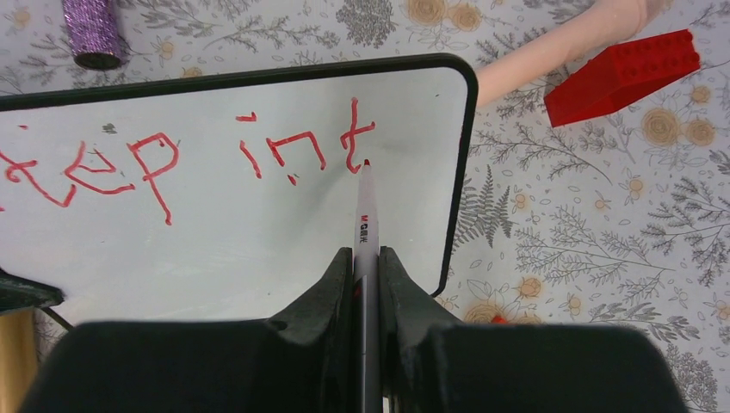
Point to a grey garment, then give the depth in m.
Not found
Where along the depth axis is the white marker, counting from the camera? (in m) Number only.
0.16
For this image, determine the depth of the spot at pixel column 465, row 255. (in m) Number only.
0.34
